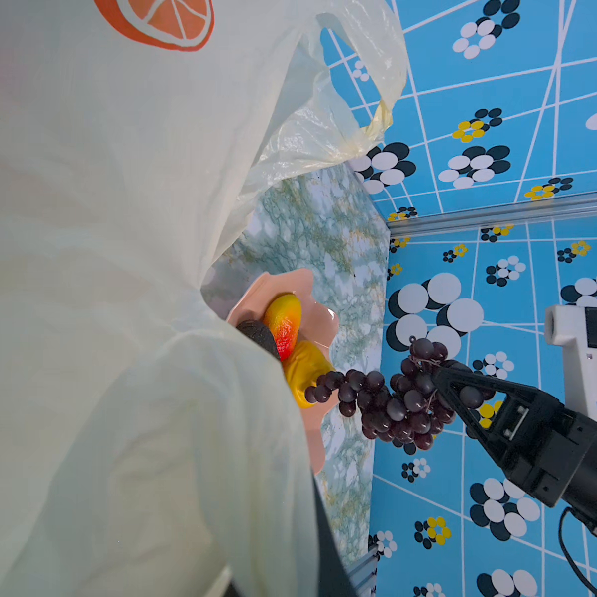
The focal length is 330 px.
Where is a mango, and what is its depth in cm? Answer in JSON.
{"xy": [284, 312], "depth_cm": 40.8}
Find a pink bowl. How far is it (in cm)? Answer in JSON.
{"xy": [321, 322], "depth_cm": 47.4}
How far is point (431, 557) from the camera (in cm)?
67.9
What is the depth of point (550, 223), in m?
0.749
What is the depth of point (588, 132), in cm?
57.6
